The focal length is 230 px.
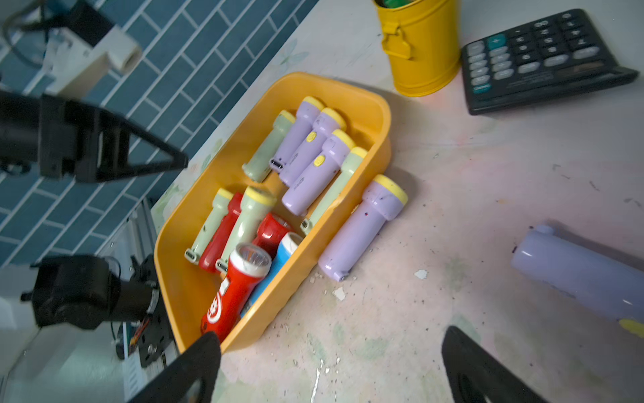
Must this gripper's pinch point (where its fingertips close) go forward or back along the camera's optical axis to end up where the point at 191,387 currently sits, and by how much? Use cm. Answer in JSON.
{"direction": "back", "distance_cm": 2.0}

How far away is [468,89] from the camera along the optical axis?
0.268m

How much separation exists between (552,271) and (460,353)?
155 millimetres

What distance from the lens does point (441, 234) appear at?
0.804 ft

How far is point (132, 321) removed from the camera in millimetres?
386

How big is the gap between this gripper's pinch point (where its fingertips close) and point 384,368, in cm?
17.0

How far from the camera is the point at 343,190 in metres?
0.232

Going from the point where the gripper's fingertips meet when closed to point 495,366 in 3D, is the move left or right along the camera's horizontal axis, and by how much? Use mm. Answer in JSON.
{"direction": "right", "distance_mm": 53}

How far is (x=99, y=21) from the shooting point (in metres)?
0.187

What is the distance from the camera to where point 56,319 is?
30.2 cm

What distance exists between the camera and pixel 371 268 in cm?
26.6

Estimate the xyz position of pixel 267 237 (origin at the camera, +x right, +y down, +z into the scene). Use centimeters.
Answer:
(-7.4, 3.5, 29.5)

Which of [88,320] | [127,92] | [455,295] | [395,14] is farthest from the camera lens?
[127,92]

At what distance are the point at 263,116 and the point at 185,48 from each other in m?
0.309

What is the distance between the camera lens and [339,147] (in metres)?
0.296

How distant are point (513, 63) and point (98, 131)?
421 mm

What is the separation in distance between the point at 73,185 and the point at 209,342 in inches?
26.66

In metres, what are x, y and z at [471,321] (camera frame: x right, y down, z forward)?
(0.134, 0.096, 0.206)

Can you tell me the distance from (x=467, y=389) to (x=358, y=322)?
17.9 cm

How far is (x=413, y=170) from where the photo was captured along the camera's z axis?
287mm

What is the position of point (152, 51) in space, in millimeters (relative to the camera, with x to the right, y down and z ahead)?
(-364, -310, 479)

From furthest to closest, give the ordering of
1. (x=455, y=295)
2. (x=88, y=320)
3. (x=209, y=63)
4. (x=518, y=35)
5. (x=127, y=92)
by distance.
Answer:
(x=209, y=63), (x=127, y=92), (x=88, y=320), (x=518, y=35), (x=455, y=295)

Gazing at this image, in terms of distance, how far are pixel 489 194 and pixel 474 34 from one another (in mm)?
235

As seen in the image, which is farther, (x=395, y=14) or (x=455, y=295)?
(x=395, y=14)

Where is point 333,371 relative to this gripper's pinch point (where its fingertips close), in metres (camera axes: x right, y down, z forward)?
(0.009, 0.112, 0.148)

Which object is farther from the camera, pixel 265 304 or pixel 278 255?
pixel 278 255

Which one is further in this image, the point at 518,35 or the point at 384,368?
the point at 518,35
